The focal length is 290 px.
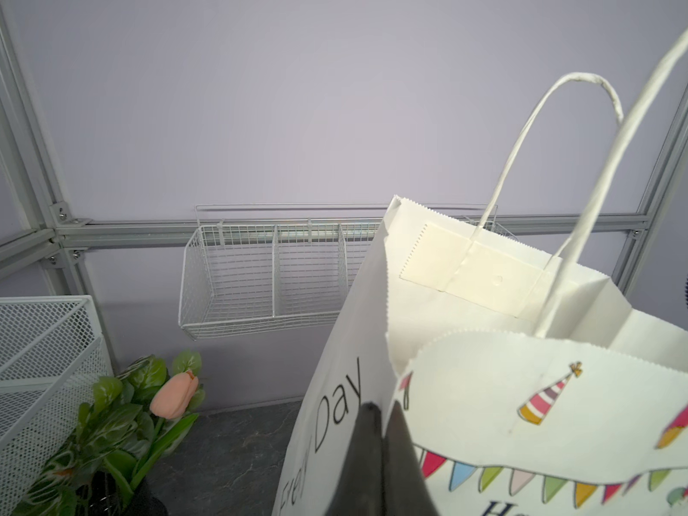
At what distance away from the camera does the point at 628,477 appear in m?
0.135

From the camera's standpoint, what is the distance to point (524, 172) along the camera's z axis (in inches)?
22.32

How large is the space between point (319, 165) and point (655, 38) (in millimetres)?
691

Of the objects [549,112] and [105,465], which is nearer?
[105,465]

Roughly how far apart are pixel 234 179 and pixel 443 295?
16.29 inches

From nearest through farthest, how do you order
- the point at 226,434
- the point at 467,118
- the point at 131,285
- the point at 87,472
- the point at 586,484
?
the point at 586,484, the point at 87,472, the point at 467,118, the point at 131,285, the point at 226,434

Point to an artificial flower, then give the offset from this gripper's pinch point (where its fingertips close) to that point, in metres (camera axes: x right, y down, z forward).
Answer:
(174, 395), offset (-0.193, 0.091, 0.244)

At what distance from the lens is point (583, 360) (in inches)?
4.23

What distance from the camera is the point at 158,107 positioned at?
0.460 meters

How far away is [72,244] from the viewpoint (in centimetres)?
50.1

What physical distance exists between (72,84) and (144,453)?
1.527ft

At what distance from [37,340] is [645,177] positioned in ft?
3.493

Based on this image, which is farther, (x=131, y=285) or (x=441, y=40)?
(x=131, y=285)

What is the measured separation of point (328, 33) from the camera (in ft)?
1.441

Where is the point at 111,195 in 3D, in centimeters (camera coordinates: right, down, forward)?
(-36.7, -9.4, 50.2)

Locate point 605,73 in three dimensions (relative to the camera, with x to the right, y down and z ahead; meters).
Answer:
(0.511, -0.338, 0.511)

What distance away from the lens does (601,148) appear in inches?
22.51

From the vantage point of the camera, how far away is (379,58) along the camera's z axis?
0.457 meters
